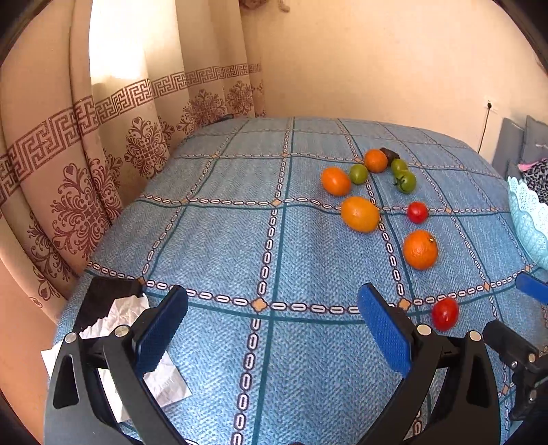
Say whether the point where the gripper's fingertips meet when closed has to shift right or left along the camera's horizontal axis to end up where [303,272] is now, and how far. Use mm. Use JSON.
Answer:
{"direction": "right", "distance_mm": 29}

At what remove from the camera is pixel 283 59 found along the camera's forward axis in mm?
875

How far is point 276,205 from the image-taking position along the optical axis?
0.824 ft

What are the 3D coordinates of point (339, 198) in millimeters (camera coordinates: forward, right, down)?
(261, 88, -35)

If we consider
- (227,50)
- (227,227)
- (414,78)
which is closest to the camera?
(227,227)

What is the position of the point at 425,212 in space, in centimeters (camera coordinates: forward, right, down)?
(20.5, 18.6, -1.6)

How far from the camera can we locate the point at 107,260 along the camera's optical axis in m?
0.200

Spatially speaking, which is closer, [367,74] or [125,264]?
[125,264]

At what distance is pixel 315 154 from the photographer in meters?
0.344

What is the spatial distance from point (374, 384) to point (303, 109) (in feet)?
4.082

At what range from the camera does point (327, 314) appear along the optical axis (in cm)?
15.4

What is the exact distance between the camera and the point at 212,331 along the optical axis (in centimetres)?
14.9

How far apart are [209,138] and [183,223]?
0.280 m

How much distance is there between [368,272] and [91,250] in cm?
34.0

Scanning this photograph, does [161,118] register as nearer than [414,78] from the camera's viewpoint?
Yes

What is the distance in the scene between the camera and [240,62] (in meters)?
0.619

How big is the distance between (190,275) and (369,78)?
1.239m

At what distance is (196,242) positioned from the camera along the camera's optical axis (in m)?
0.216

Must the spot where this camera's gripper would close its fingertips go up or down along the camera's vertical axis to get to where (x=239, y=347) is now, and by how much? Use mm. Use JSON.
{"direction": "down", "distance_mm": 57}

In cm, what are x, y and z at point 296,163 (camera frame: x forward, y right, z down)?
(31.9, 3.9, -9.8)

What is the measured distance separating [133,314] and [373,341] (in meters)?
0.202

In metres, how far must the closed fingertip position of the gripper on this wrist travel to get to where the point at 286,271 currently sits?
0.056

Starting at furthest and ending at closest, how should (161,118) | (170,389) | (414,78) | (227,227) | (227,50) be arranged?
(414,78)
(227,50)
(161,118)
(227,227)
(170,389)

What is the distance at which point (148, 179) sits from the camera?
1.258 feet

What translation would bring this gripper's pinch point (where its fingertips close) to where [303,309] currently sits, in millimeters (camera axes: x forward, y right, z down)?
(27, 26, 32)

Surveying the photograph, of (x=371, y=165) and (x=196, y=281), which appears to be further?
(x=371, y=165)

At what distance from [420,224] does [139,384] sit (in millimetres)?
289
